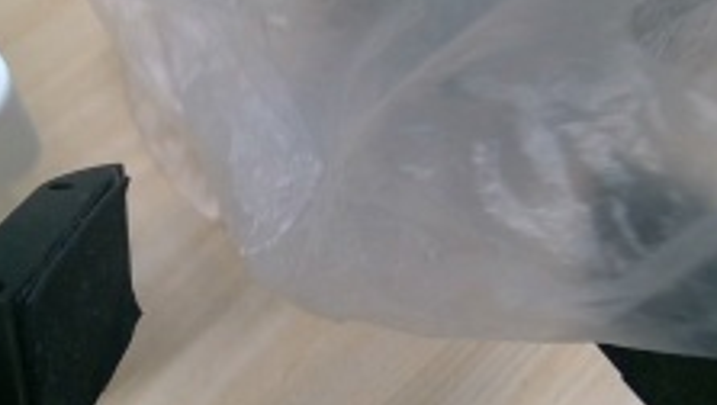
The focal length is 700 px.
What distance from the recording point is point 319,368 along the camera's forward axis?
0.19m

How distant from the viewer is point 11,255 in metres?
0.08

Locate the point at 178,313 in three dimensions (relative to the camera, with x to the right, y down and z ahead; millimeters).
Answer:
(-50, 31, 189)

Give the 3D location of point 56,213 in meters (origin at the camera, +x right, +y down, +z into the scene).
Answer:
(-0.038, 0.001, 0.085)

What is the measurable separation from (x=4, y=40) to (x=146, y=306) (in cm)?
10.6

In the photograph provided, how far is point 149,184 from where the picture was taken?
0.20 m

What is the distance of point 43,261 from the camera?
0.247ft

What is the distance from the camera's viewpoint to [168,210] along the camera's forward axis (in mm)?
202

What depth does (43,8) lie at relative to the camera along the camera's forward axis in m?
0.23

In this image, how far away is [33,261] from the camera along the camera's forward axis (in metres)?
0.07

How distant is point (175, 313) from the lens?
0.620 feet

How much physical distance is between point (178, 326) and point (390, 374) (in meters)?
0.06

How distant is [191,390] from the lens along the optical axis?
0.18 metres

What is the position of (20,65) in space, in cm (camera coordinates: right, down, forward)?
(-11.0, -4.4, 21.9)
